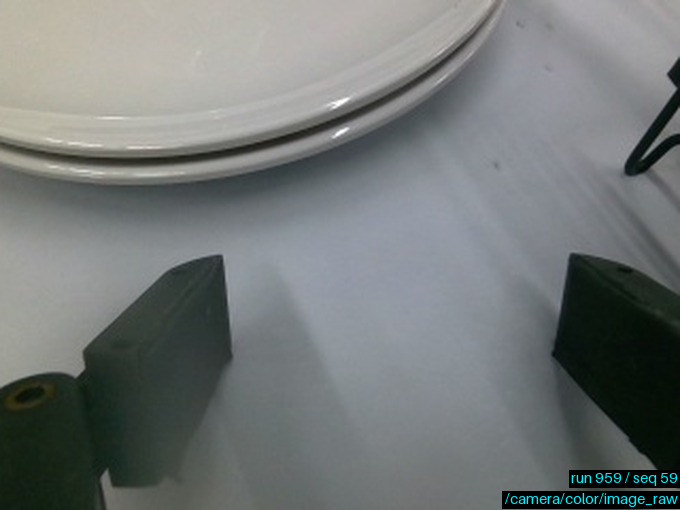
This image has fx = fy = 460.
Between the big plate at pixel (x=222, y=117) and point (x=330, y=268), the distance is 43 millimeters.
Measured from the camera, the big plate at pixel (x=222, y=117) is 104 millimeters away.
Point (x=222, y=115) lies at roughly 105 millimeters from the camera.
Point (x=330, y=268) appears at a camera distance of 116 millimeters.
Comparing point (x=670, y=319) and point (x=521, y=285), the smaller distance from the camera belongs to point (x=670, y=319).
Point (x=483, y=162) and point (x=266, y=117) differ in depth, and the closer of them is point (x=266, y=117).
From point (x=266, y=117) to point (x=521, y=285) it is 72 millimeters.
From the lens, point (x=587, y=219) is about 118 millimeters away.
